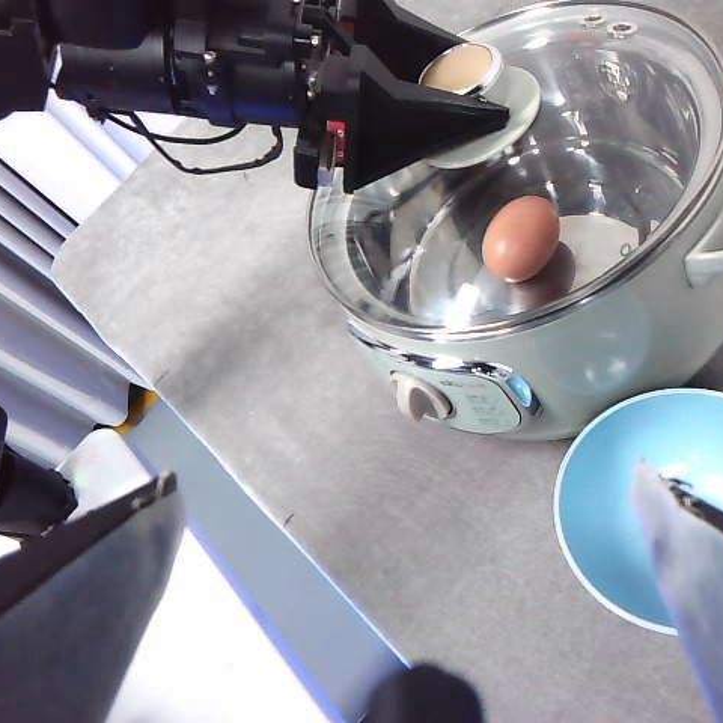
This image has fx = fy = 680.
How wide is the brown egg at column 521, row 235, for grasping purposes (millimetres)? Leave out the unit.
45
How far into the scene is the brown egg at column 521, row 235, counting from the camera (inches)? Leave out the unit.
15.9
